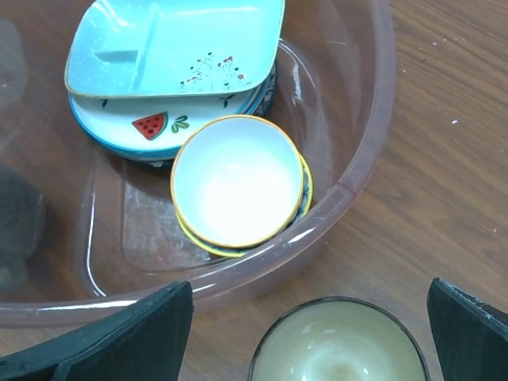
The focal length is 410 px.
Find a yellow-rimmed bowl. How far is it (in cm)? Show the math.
Position in the image: (238, 179)
Opposite edges: (178, 222), (293, 144)
Span in the image = sqrt((293 - 178)^2 + (222 - 144)^2) = 139 px
True span ≈ 11.4 cm
Distance from the camera = focal length * true span / span in the image = 410 * 11.4 / 139 = 33.6 cm
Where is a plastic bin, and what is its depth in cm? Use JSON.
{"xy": [379, 110], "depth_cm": 25.7}
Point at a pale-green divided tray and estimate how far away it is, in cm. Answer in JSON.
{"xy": [174, 41], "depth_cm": 41.1}
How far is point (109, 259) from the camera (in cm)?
39.9
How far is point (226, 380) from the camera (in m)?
0.36
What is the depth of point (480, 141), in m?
0.43
